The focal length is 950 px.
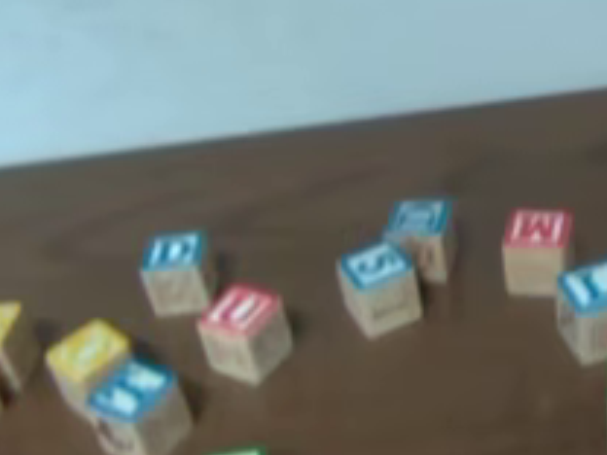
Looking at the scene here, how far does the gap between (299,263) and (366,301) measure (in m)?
0.082

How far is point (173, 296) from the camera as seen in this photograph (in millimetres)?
500

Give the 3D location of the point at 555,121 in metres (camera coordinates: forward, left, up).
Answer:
(0.591, -0.163, 0.068)

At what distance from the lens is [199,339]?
19.23 inches

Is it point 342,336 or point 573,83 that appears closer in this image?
point 342,336

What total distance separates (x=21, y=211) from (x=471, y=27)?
0.312m

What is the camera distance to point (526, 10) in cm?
59.0

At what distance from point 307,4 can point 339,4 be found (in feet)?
0.067

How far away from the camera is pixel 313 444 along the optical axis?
415 millimetres

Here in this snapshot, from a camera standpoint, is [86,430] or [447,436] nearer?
[447,436]

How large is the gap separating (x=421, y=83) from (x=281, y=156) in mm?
105

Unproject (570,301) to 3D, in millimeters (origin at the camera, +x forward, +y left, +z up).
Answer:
(409, -118, -33)

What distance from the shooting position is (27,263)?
0.579 m

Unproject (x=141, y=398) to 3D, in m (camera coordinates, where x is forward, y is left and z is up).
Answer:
(0.416, 0.066, -0.072)

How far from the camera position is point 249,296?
1.509 feet

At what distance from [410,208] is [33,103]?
29.9 cm

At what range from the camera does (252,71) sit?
2.074 ft

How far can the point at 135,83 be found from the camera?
2.118ft

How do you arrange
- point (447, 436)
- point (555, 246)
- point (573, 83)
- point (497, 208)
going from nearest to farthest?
point (447, 436)
point (555, 246)
point (497, 208)
point (573, 83)

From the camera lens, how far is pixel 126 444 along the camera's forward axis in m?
0.420

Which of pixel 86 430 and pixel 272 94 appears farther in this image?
pixel 272 94

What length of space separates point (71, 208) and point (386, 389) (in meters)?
0.276

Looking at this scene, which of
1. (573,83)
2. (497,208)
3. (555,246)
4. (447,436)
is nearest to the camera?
(447,436)
